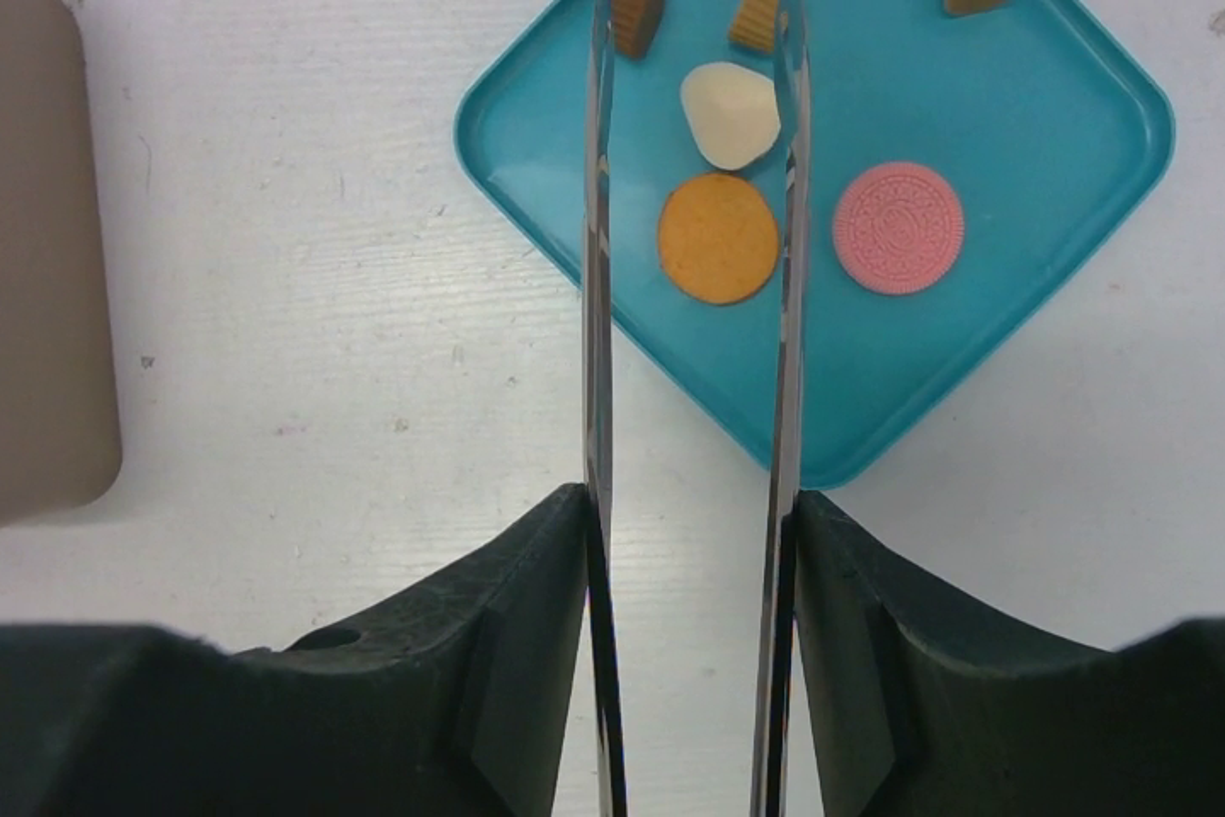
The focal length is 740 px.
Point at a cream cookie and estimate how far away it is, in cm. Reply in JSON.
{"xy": [732, 114], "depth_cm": 23.6}
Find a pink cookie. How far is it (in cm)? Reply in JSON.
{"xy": [899, 228], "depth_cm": 25.3}
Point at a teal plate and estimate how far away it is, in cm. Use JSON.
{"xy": [1008, 154], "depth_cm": 25.6}
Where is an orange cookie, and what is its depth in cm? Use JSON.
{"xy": [718, 239], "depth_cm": 25.0}
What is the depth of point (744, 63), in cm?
25.2
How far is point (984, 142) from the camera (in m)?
0.255
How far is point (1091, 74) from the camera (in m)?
0.254
